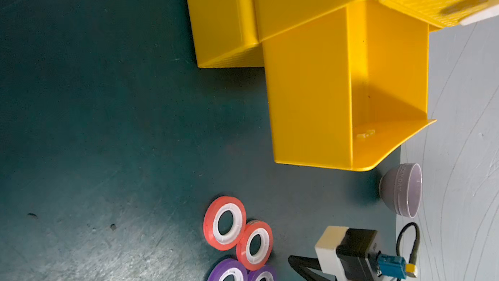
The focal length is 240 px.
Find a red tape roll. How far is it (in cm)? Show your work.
Location: (224, 204)
Edges: (212, 245), (236, 198)
Size in pixels = sqrt((236 - 212)^2 + (245 - 198)^2) = 53 px
True size ≈ 5.0 cm
Depth = focal length * true size / size in pixels = 240 * 5.0 / 53 = 22.6 cm
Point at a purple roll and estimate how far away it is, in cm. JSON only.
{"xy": [228, 267], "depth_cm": 25.0}
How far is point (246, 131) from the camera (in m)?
0.26
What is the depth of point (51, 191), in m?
0.15
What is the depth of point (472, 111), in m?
0.59
